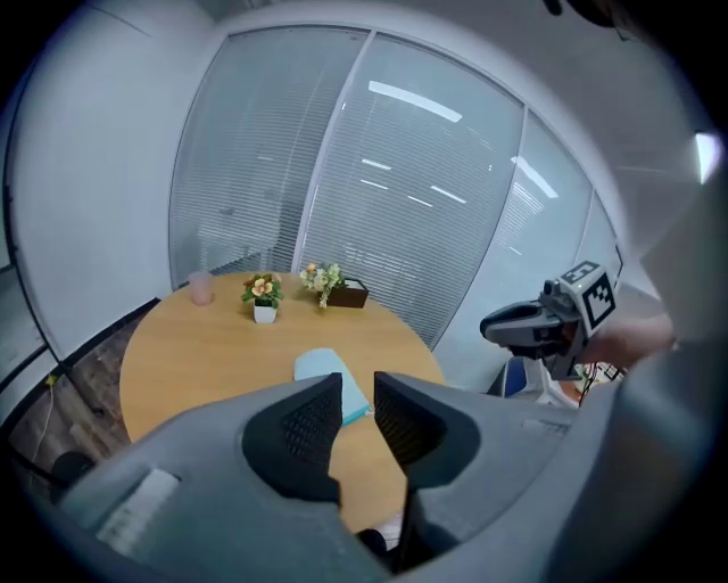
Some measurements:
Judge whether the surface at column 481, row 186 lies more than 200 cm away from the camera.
No
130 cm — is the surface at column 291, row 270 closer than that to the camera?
Yes
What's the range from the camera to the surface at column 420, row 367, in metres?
0.570 m
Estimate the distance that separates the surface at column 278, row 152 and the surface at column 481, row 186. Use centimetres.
122.9 cm
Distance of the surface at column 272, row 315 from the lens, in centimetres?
50.8 cm
